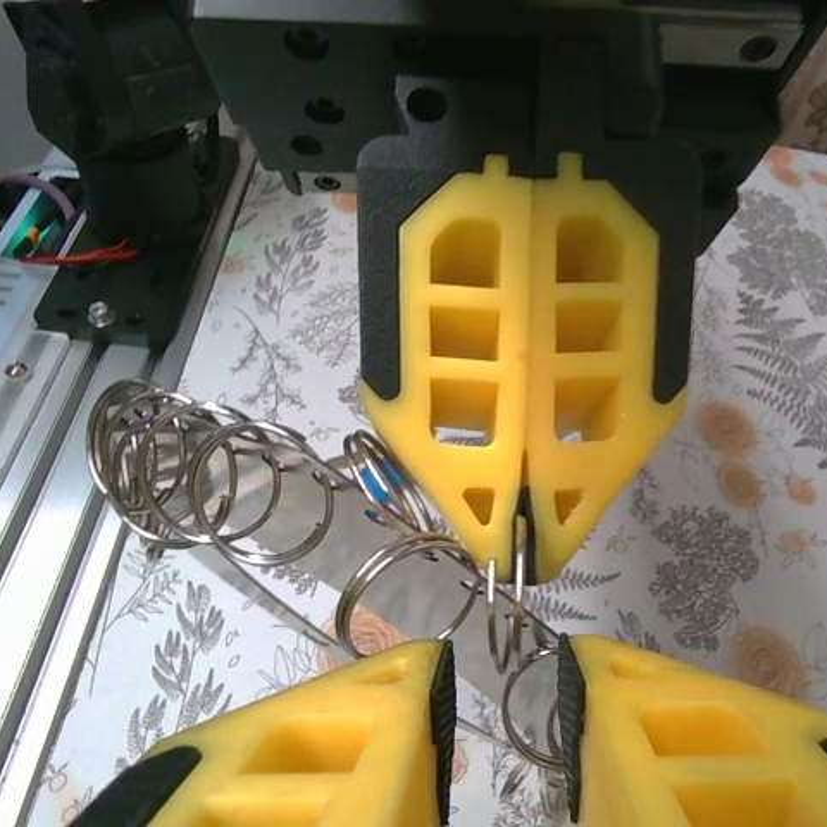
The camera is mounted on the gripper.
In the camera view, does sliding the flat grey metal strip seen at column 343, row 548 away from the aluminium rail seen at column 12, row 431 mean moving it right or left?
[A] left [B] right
[B] right
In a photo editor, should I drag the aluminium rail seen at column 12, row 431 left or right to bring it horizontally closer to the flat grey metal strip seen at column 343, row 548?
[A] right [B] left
[A] right
